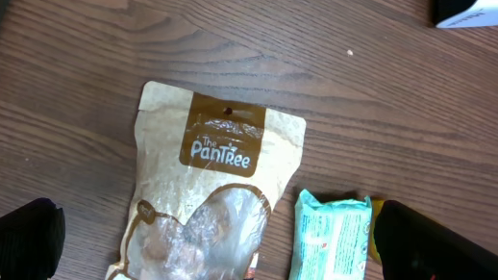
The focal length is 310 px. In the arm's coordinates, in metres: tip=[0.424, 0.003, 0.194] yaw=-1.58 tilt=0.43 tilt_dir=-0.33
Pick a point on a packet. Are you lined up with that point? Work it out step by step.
Packet: at (334, 223)
Where the gripper would land: (179, 137)
Error right in the picture ≈ 0.144 m
Error up in the picture ≈ -0.082 m
Picture right, in the arm's axes = (cos(yaw), sin(yaw)) = (cos(-1.58), sin(-1.58)) = (-0.009, -1.000)
Picture up, in the arm's axes = (-sin(yaw), cos(yaw)) = (1.000, -0.009)
Move = error right × picture right + error up × picture up = 0.144 × (-0.009, -1.000) + (-0.082) × (1.000, -0.009) = (-0.083, -0.143) m
Goal = tip + move = (0.424, 0.003) + (-0.083, -0.143) = (0.341, -0.140) m
Length of the move = √((-0.083)² + (-0.143)²) = 0.165 m
Lined up (within 0.02 m)? 0.165 ≥ 0.02, so no
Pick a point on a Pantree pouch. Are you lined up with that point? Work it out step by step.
Pantree pouch: at (220, 146)
Where the gripper would land: (179, 137)
Error right in the picture ≈ 0.035 m
Error up in the picture ≈ -0.009 m
Picture right, in the arm's axes = (cos(yaw), sin(yaw)) = (cos(-1.58), sin(-1.58)) = (-0.009, -1.000)
Picture up, in the arm's axes = (-sin(yaw), cos(yaw)) = (1.000, -0.009)
Move = error right × picture right + error up × picture up = 0.035 × (-0.009, -1.000) + (-0.009) × (1.000, -0.009) = (-0.009, -0.035) m
Goal = tip + move = (0.424, 0.003) + (-0.009, -0.035) = (0.415, -0.032) m
Length of the move = √((-0.009)² + (-0.035)²) = 0.036 m
Lined up (within 0.02 m)? 0.036 ≥ 0.02, so no
